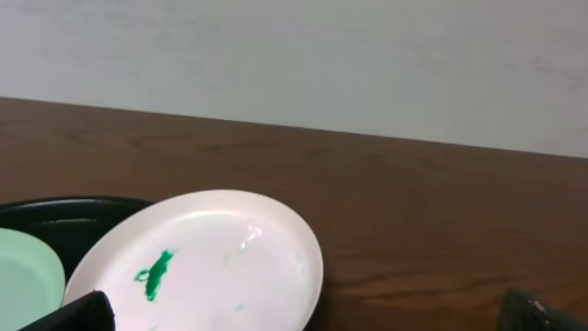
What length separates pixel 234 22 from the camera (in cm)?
54.9

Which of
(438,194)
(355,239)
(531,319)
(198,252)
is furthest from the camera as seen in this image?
(438,194)

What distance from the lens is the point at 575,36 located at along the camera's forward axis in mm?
522

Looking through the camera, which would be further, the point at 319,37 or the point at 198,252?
the point at 319,37

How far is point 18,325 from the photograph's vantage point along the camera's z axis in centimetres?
25.8

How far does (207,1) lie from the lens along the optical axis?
53.9cm

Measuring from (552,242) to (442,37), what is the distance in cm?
29.7

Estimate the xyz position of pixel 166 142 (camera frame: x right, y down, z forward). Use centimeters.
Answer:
(-17.5, -3.2, 53.7)

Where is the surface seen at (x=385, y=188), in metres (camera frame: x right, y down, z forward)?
(0.113, 0.029, 0.477)

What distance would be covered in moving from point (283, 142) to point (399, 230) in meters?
0.231

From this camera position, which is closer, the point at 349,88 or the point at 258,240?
the point at 258,240

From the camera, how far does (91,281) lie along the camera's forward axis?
0.934 ft

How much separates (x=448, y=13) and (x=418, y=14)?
0.039 metres

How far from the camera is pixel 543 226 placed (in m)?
0.432

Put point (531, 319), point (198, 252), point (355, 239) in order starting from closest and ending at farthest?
point (531, 319)
point (198, 252)
point (355, 239)

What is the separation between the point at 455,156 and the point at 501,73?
0.131 m

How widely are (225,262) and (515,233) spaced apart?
31.6 centimetres

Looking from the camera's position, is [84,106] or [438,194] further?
[84,106]

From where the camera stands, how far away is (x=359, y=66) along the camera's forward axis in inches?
22.19

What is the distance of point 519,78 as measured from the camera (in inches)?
21.82

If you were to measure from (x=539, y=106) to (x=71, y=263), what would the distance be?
0.624 m

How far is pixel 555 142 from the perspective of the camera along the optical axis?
0.595 meters

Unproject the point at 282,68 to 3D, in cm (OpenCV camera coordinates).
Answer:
(-1.6, -14.0, 57.4)
